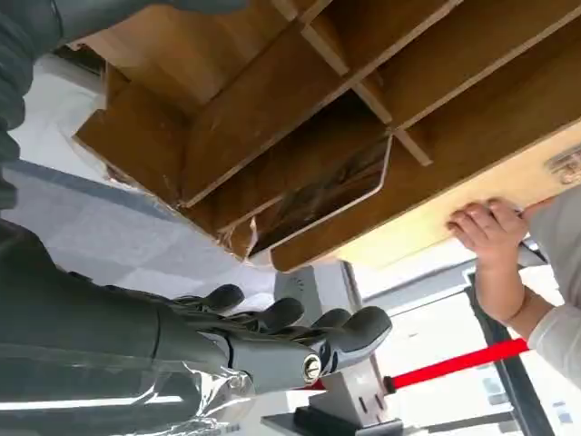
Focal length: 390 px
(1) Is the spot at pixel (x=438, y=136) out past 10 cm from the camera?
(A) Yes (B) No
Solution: (A) Yes
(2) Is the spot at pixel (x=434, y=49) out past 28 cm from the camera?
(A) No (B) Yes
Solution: (A) No
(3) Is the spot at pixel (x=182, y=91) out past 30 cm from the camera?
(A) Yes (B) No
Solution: (B) No
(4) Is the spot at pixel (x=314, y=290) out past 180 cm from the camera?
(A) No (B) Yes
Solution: (A) No
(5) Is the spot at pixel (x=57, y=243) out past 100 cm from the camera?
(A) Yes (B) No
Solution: (A) Yes
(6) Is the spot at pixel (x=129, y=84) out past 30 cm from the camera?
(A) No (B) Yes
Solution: (A) No
